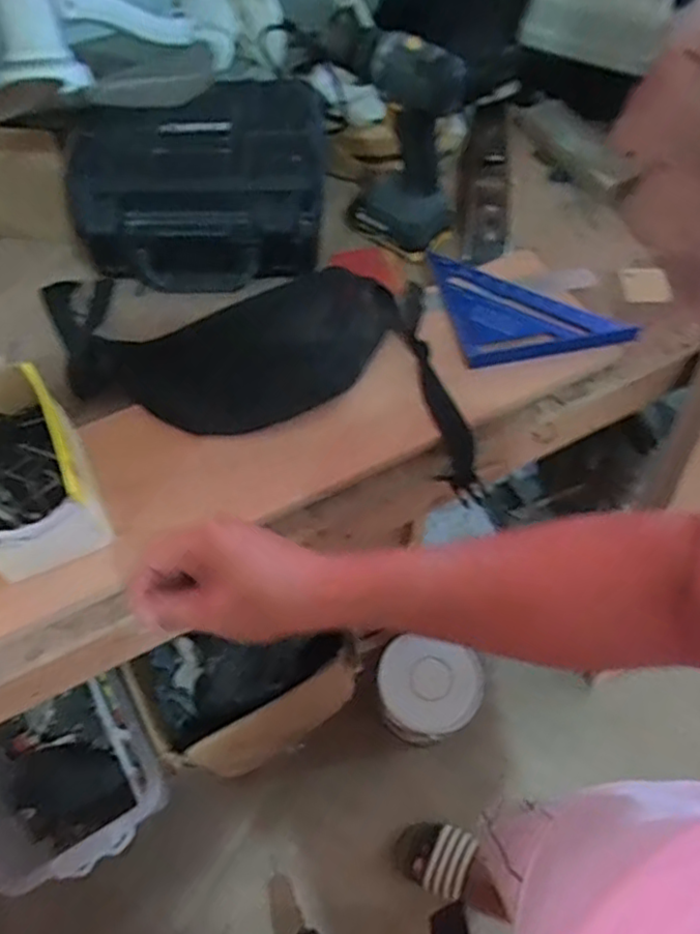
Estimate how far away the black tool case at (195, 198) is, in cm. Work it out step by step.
Endpoints: (65, 181), (325, 181)
Real size ≈ 28.7 cm
Apparent size = 325 - 65 = 260 px
Focal length ≈ 690 px
Depth = focal length · real size / apparent size = 690 · 28.7 / 260 = 76.2 cm
